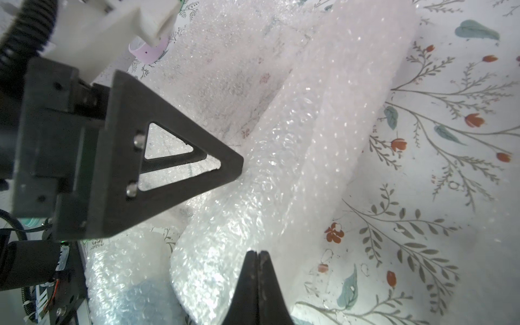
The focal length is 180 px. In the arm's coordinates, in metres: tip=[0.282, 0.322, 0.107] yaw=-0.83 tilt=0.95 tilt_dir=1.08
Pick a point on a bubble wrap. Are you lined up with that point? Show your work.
Bubble wrap: pixel (309, 134)
Spot straight below the gripper: (276, 259)
Offset right in the image ≈ 0.031 m
Offset up in the image ≈ 0.074 m
Image right, in the arm's axes = (cos(yaw), sin(yaw)) = (cos(-0.83), sin(-0.83)) = (0.675, -0.738)
Image up, in the arm's axes = (-sin(yaw), cos(yaw)) = (0.738, 0.675)
Move = offset right * image right + offset up * image up = 0.031 * (0.675, -0.738) + 0.074 * (0.738, 0.675) = (0.076, 0.027) m
New position = tip + move = (0.282, 0.322) + (0.076, 0.027) = (0.358, 0.349) m
Length of the move = sqrt(0.076^2 + 0.027^2) = 0.081 m
Lined up (within 0.02 m)? 0.081 >= 0.02, so no
